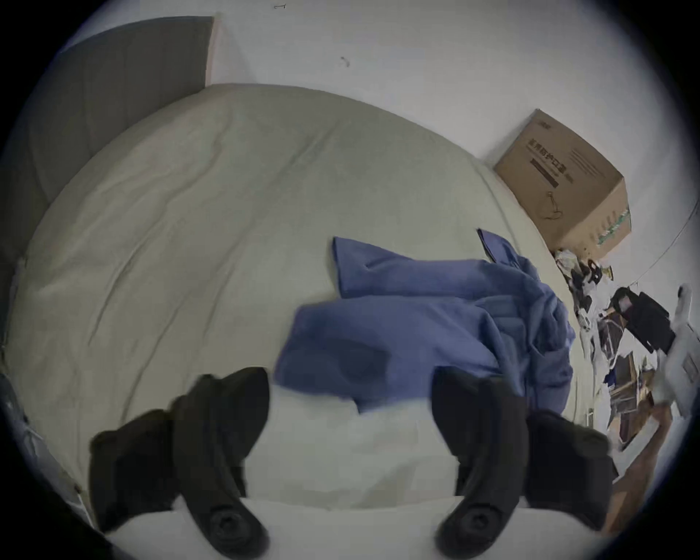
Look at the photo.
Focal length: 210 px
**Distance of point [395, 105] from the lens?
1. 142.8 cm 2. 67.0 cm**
2

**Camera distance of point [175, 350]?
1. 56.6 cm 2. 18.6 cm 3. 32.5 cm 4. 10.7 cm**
4

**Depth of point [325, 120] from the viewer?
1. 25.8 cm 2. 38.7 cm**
2

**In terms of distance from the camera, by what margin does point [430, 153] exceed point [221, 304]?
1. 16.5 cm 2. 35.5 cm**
2

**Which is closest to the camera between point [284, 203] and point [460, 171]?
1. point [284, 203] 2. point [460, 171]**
1

